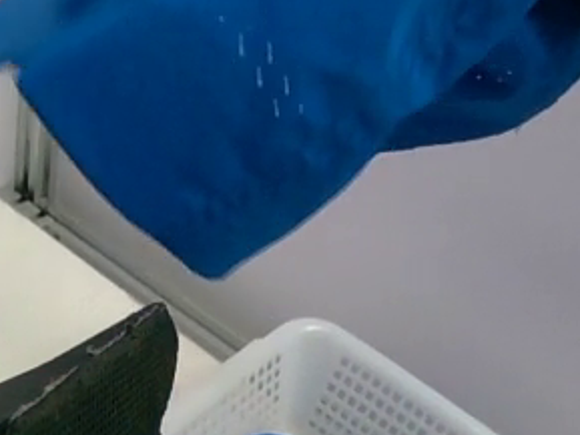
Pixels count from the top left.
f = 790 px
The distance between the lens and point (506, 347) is 0.63 meters.
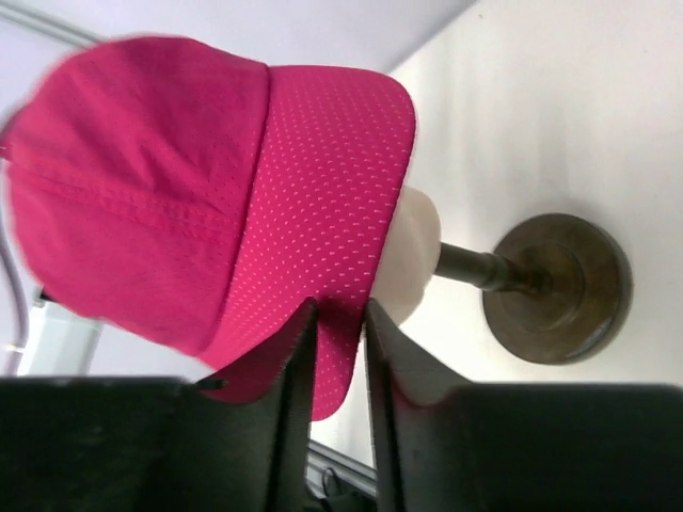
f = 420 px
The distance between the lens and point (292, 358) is 0.09 meters.
